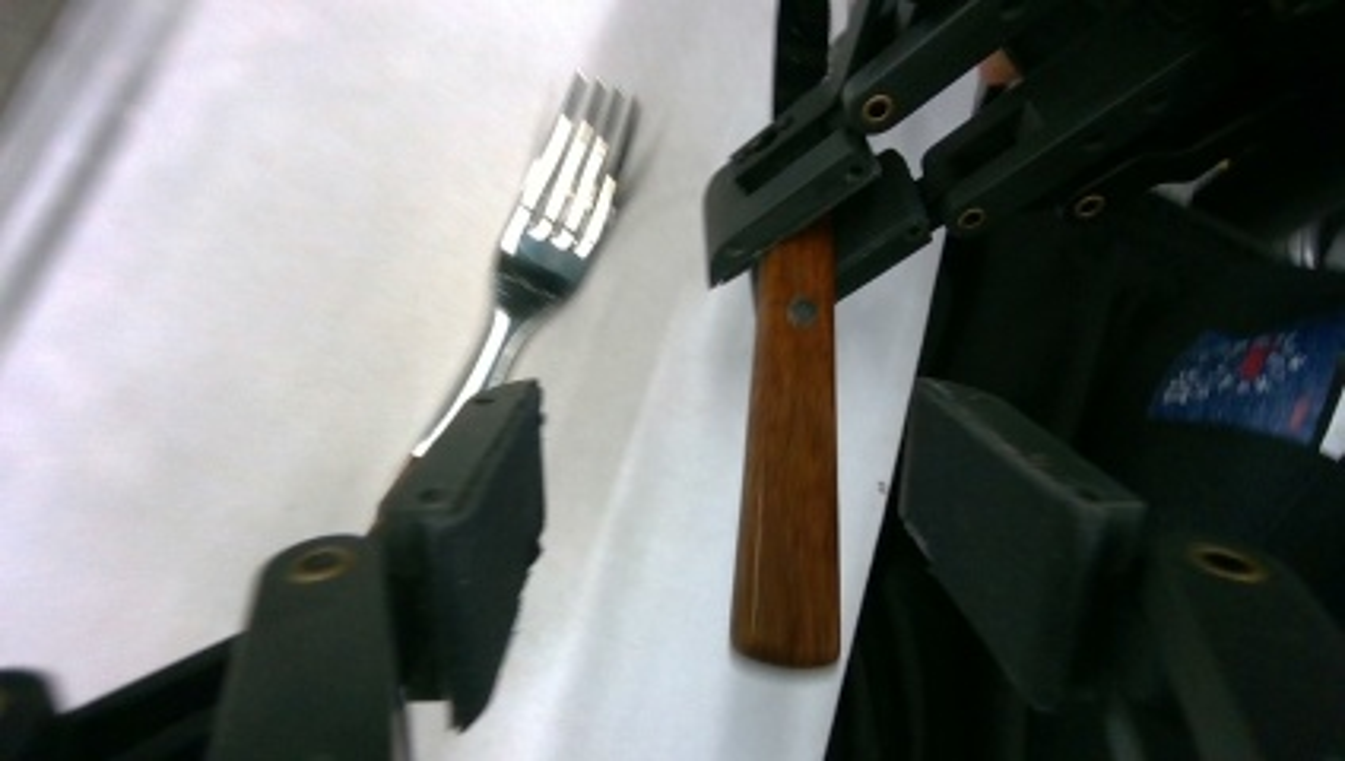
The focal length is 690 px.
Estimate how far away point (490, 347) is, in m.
0.179
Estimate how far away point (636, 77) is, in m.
0.201
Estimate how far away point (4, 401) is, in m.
0.161
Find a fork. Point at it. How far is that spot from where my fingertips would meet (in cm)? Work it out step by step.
Where the fingertips would meet: at (730, 426), depth ≈ 11.4 cm
Fork: at (563, 214), depth ≈ 18.8 cm
Forward = object depth - fingertip depth = 18.8 - 11.4 = 7.4 cm
Right of the fingertips ≈ -3.9 cm
Down from the fingertips ≈ -5.3 cm
Straight-line distance = √(forward² + right² + down²) = √(7.4² + (-3.9)² + (-5.3)²) = 9.9 cm
